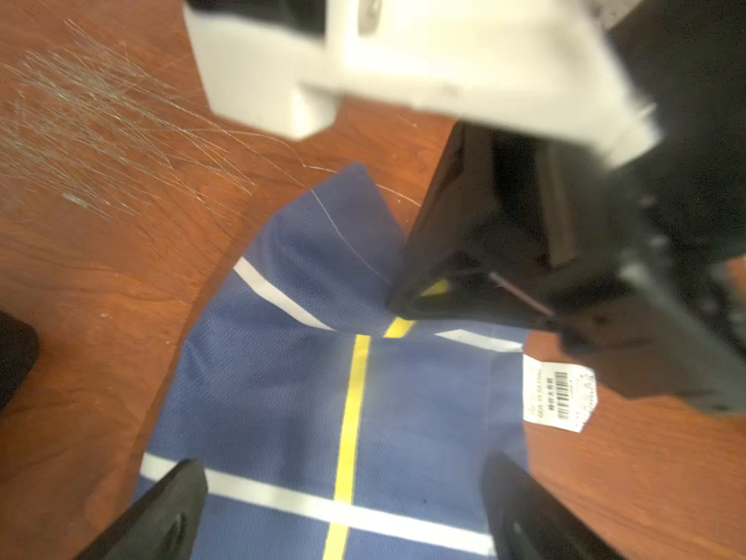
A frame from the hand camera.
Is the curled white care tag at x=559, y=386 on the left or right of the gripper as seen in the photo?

Looks like right.

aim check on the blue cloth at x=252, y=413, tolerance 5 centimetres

no

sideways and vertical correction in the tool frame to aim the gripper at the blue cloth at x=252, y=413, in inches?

The sideways and vertical offset from the gripper's axis to the blue cloth at x=252, y=413 is 2.1 inches to the left and 2.0 inches down.

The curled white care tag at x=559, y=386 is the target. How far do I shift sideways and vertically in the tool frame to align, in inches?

It's 5.4 inches to the right and 2.4 inches down in the gripper's frame.

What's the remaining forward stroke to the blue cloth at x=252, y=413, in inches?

Something like 2.4 inches.

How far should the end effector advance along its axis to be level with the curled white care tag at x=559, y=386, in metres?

Approx. 0.090 metres.

